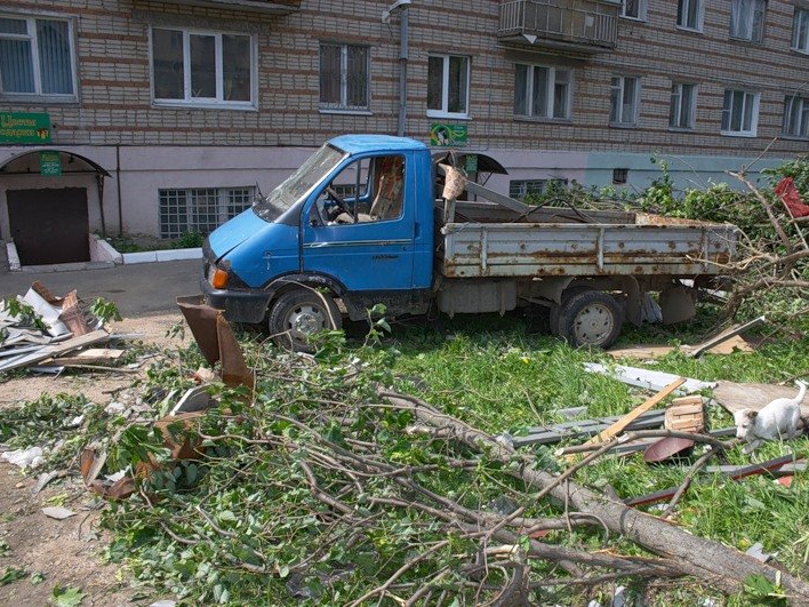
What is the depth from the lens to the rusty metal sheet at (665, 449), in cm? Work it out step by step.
Edge pixels: (644, 461), (692, 440)
Actual span parallel to the image plane: about 36.9 cm
Span in pixels = sqrt((692 - 644)^2 + (461 - 440)^2) = 52 px
Focal length: about 810 px
Distance = focal length * actual span / span in pixels = 810 * 36.9 / 52 = 574.8 cm
